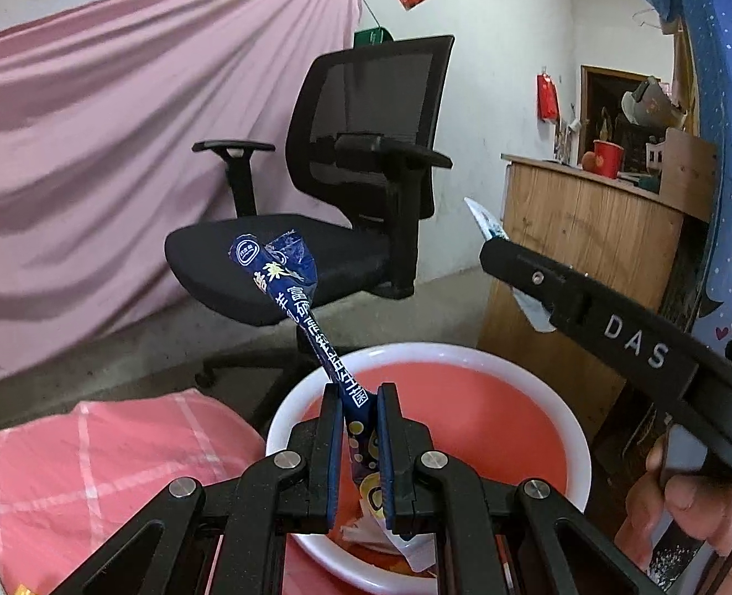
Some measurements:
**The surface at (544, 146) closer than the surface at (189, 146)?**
no

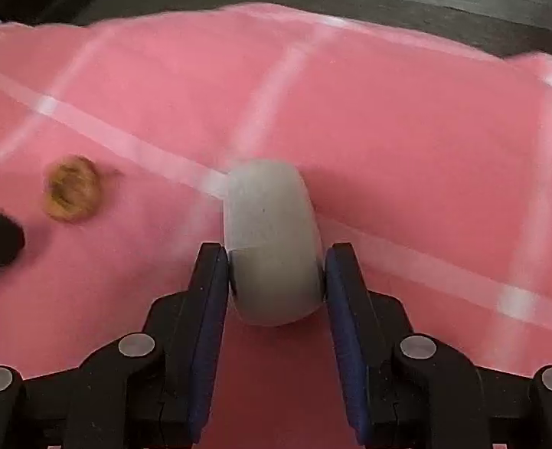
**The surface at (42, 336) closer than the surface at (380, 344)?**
no

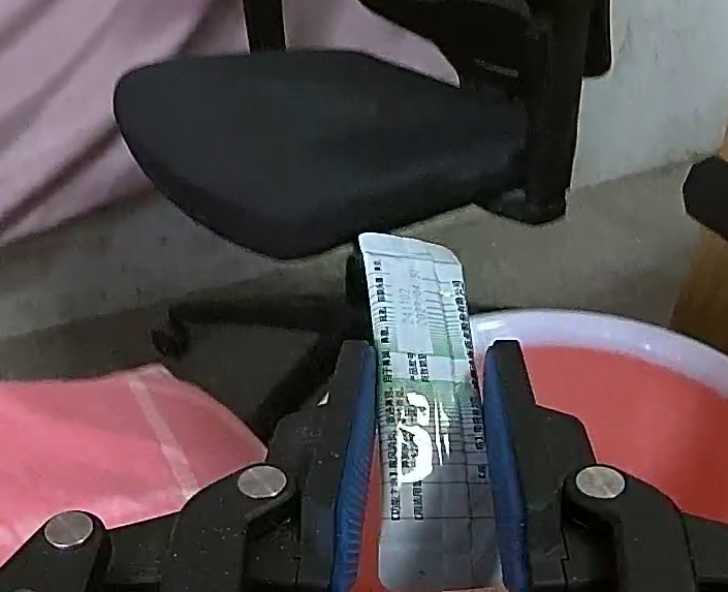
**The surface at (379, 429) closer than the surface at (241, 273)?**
yes

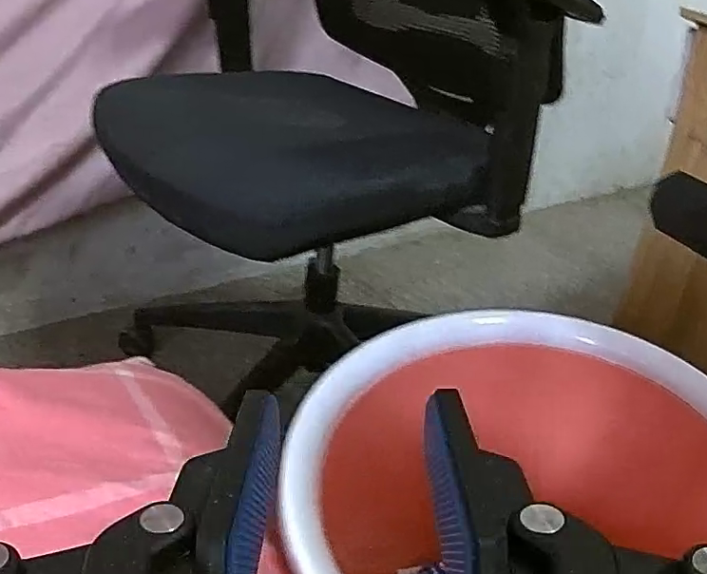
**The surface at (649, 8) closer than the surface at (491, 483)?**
no

